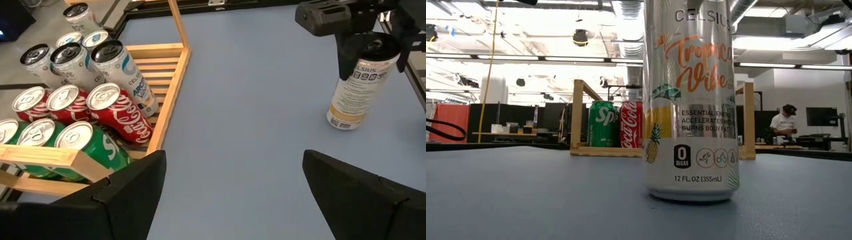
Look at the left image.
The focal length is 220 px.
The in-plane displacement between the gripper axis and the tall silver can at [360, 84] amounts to 187 mm right and 3 mm up.
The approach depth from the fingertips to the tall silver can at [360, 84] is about 194 mm.
